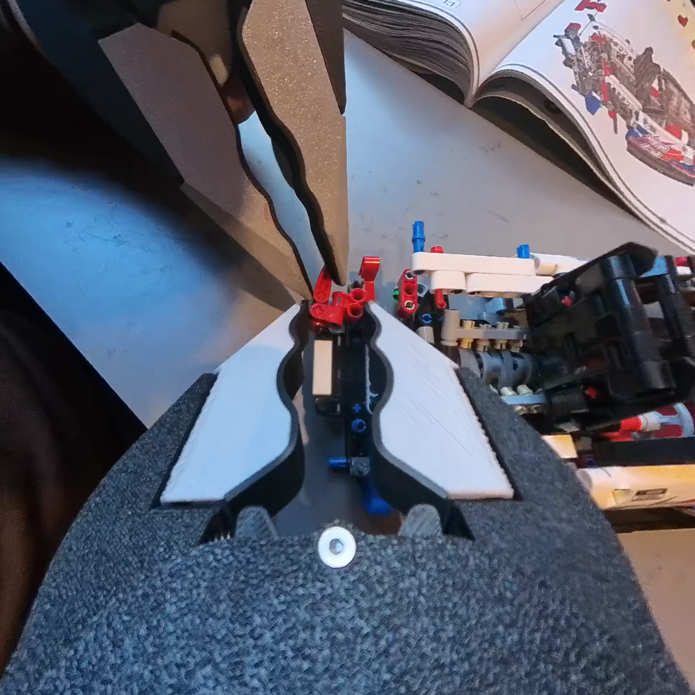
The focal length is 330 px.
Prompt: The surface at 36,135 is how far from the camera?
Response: 192 mm.

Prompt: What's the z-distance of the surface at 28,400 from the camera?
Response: 174 mm.

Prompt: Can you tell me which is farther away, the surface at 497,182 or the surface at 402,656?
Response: The surface at 497,182.

